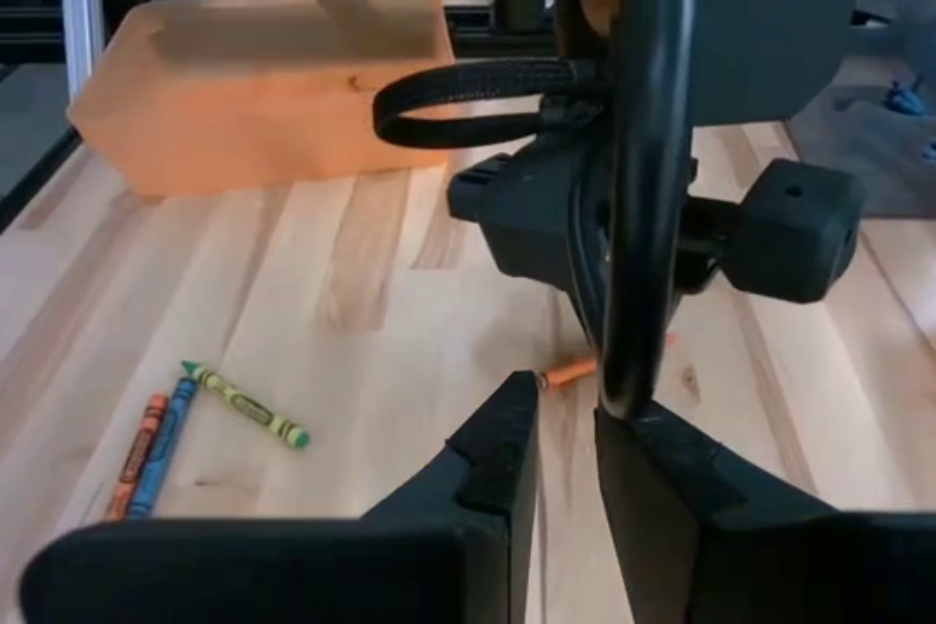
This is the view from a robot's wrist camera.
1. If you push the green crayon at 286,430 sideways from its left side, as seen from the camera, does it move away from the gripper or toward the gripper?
Toward the gripper
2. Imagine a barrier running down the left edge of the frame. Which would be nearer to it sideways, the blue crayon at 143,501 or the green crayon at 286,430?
The blue crayon
